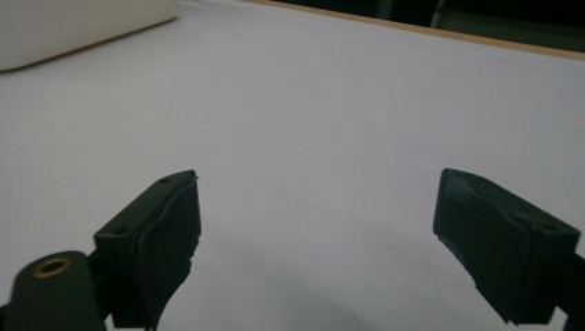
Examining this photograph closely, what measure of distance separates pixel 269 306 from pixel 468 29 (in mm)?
1540

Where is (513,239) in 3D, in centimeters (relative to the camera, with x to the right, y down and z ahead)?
(5.1, 1.7, 6.8)

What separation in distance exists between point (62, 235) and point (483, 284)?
0.181m

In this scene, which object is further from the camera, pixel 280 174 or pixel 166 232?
pixel 280 174

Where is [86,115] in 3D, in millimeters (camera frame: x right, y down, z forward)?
(-161, -39, 234)

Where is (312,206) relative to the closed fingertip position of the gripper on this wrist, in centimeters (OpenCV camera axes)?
(0.3, 1.6, 5.5)

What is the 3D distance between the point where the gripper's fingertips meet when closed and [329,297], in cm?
5.3

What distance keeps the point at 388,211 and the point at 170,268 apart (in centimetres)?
12.3

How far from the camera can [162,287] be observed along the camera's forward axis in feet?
0.229

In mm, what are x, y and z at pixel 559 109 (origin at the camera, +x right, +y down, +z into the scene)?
(221, -46, 246)

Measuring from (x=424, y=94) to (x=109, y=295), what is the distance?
268mm

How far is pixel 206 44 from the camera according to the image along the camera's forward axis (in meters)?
0.345

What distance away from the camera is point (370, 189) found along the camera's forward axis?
176mm

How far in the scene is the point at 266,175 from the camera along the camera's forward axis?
184 mm

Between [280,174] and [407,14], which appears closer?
[280,174]

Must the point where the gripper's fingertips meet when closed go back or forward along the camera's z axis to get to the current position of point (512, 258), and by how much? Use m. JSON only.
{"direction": "back", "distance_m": 0.044}

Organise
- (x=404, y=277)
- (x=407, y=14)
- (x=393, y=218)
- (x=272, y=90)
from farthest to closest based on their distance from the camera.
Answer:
(x=407, y=14)
(x=272, y=90)
(x=393, y=218)
(x=404, y=277)

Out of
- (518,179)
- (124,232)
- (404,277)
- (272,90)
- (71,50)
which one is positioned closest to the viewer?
(124,232)

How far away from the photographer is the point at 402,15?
1659 millimetres

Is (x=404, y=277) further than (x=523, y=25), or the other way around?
(x=523, y=25)

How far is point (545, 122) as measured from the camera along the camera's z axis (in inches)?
9.14

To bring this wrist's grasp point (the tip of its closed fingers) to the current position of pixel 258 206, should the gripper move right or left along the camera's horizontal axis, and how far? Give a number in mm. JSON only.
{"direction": "left", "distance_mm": 27}

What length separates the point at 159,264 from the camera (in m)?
0.069

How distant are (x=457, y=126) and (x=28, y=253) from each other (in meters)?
0.275

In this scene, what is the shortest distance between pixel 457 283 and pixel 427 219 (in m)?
0.036

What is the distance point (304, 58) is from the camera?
317mm

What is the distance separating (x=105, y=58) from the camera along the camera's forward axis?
1.029ft
